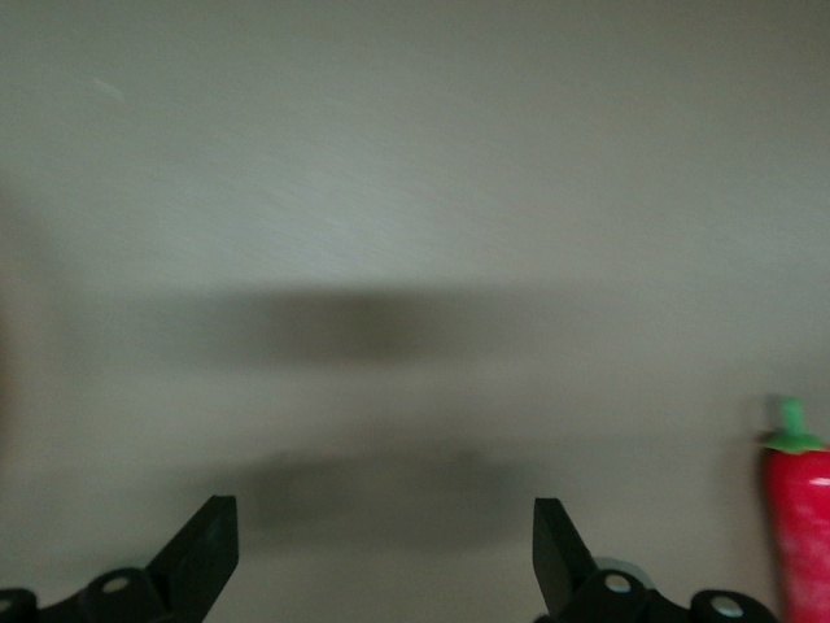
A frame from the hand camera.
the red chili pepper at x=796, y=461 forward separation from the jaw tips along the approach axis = 0.043 m
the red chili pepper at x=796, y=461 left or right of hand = right
